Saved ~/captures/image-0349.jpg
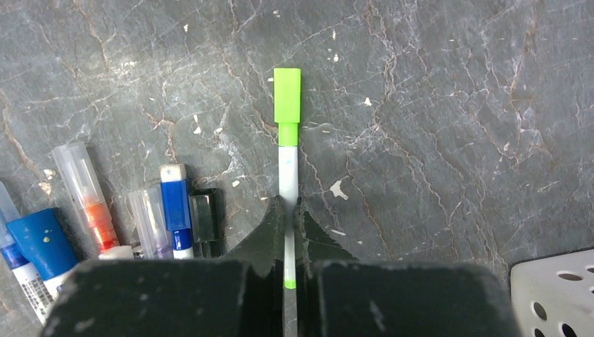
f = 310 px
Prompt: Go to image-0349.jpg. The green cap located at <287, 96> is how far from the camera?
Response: Roughly 13.7 cm

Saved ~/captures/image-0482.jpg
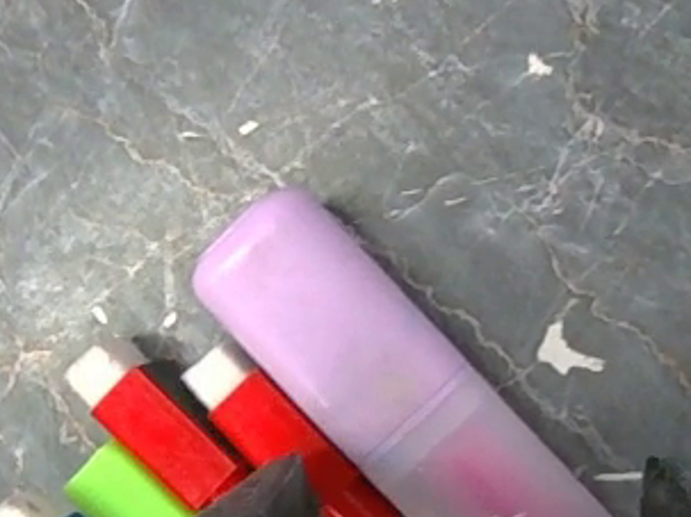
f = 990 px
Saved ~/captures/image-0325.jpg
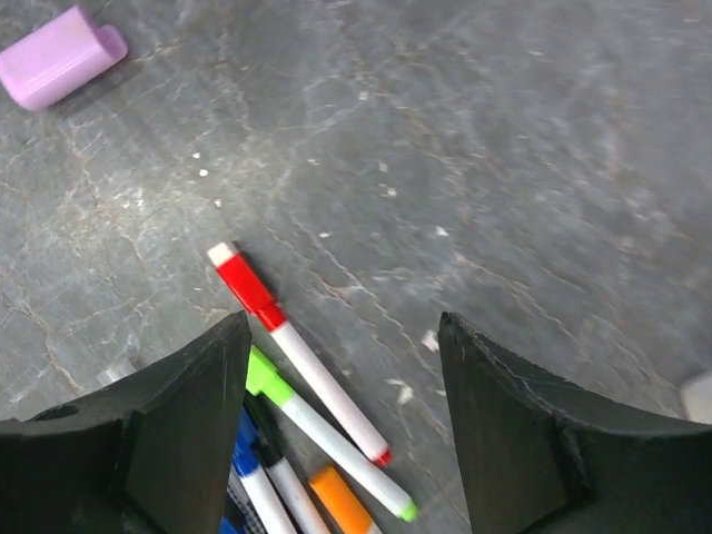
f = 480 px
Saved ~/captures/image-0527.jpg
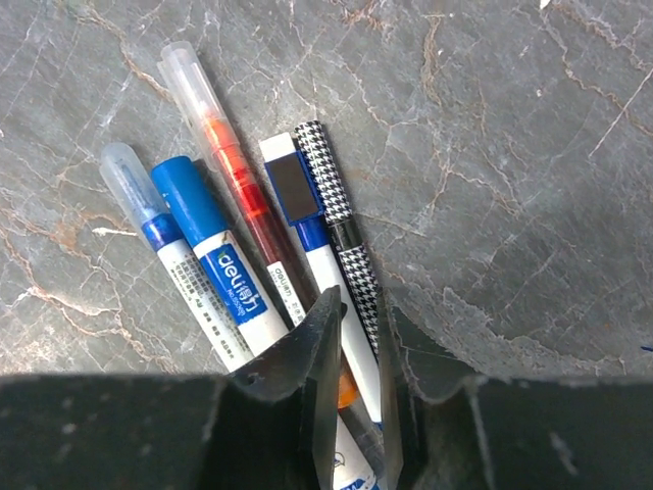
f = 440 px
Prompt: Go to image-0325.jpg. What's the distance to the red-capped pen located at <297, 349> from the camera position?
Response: Roughly 19.3 cm

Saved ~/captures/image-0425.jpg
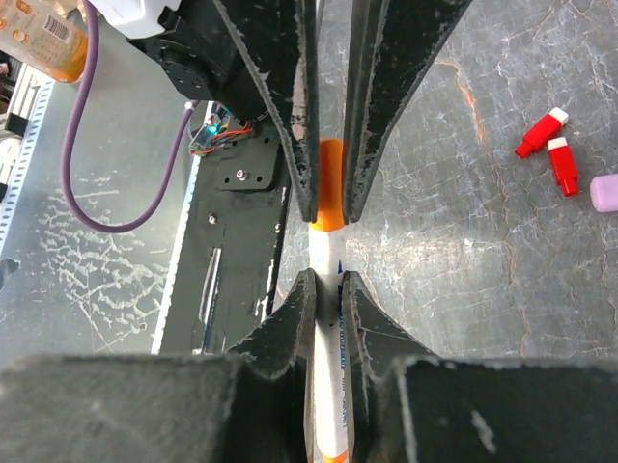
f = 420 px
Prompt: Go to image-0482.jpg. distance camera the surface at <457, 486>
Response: Roughly 14.6 cm

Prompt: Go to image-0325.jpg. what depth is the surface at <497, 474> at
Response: Roughly 9.1 cm

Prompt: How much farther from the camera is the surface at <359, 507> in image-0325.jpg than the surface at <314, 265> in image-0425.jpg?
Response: 5.8 cm

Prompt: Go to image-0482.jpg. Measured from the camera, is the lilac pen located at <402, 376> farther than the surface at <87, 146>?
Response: No

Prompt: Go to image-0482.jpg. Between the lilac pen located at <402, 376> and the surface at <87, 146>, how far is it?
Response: Roughly 6.8 cm

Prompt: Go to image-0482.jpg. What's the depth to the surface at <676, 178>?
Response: Roughly 15.5 cm

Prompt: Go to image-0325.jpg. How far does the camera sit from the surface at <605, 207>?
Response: Roughly 20.1 cm

